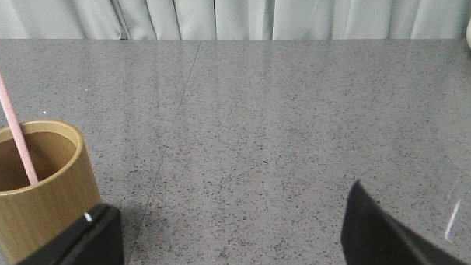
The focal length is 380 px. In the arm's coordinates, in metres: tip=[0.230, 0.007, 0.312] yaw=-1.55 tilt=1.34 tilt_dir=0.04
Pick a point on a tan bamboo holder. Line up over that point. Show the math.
Tan bamboo holder: pixel (23, 216)
Spot straight below the gripper: below the picture
Gap right in the picture ≈ -0.139 m
Gap up in the picture ≈ 0.095 m
Picture right, in the arm's axes = (cos(yaw), sin(yaw)) = (cos(-1.55), sin(-1.55)) = (0.021, -1.000)
Picture up, in the arm's axes = (-sin(yaw), cos(yaw)) = (1.000, 0.021)
Move = gap right * picture right + gap up * picture up = -0.139 * (0.021, -1.000) + 0.095 * (1.000, 0.021) = (0.092, 0.141) m
Target = tip + move = (0.230, 0.007) + (0.092, 0.141) = (0.322, 0.148) m
Length of the move = sqrt(0.092^2 + 0.141^2) = 0.168 m
Lined up before the move (within 0.02 m)? 0.168 >= 0.02, so no
